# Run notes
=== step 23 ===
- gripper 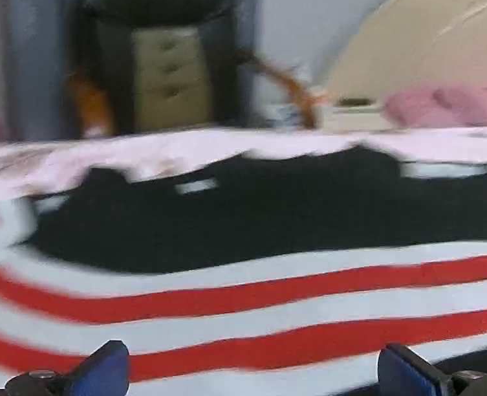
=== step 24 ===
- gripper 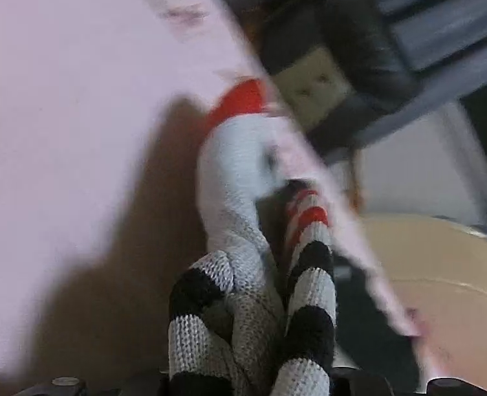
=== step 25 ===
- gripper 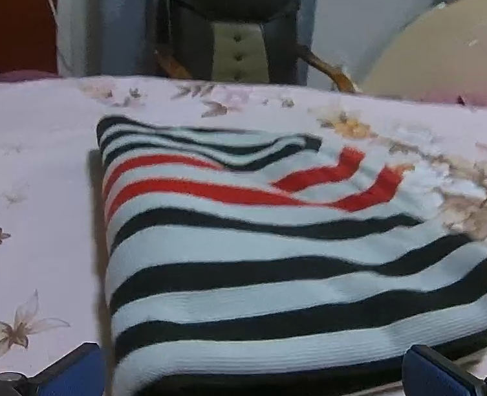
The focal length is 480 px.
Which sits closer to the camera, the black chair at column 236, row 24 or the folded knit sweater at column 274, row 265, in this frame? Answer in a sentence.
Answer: Weighing the black chair at column 236, row 24 against the folded knit sweater at column 274, row 265 for camera distance, the nearer is the folded knit sweater.
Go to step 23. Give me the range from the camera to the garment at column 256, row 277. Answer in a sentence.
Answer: The camera sees the garment at column 256, row 277 at a depth of 24 centimetres.
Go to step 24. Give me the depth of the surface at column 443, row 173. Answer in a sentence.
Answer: The z-distance from the camera to the surface at column 443, row 173 is 166 centimetres.
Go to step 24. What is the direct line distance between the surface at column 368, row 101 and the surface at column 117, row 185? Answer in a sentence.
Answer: The surface at column 368, row 101 and the surface at column 117, row 185 sit about 126 centimetres from each other.
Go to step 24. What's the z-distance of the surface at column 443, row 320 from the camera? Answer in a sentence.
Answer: The camera depth at the surface at column 443, row 320 is 183 centimetres.
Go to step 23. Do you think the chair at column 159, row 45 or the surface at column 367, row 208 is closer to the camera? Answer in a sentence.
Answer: Comparing the chair at column 159, row 45 with the surface at column 367, row 208, the nearer to the camera is the surface at column 367, row 208.
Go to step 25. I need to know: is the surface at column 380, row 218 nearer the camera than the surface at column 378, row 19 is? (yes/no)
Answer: yes
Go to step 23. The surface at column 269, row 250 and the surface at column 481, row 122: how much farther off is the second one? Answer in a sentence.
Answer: The extra depth of the surface at column 481, row 122 over the surface at column 269, row 250 is 126 centimetres.
